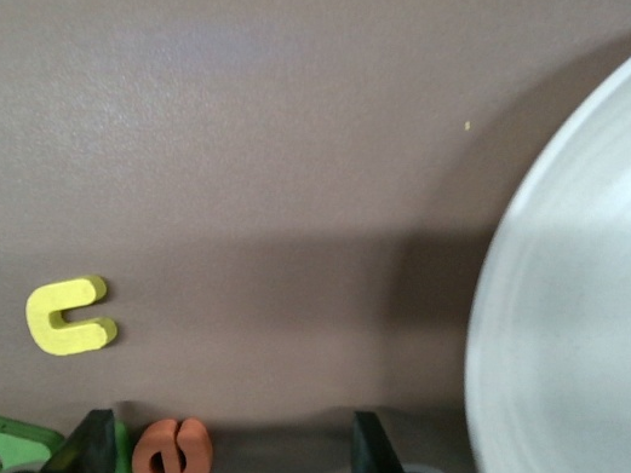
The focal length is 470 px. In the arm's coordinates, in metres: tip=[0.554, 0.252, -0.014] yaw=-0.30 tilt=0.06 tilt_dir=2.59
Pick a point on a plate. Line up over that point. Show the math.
Plate: pixel (560, 378)
Spot straight below the gripper: (237, 428)
Offset right in the picture: about 0.100 m
Offset up in the picture: about 0.024 m
Picture right, in the arm's axes = (cos(yaw), sin(yaw)) = (cos(-0.30), sin(-0.30)) = (0.955, -0.296)
Picture up, in the arm's axes = (-sin(yaw), cos(yaw)) = (0.296, 0.955)
Move = offset right * picture right + offset up * picture up = 0.100 * (0.955, -0.296) + 0.024 * (0.296, 0.955) = (0.103, -0.007) m
New position = tip + move = (0.554, 0.252) + (0.103, -0.007) = (0.657, 0.245) m
Length of the move = sqrt(0.103^2 + (-0.007)^2) = 0.103 m
Already lined up (within 0.02 m)? 0.103 >= 0.02, so no
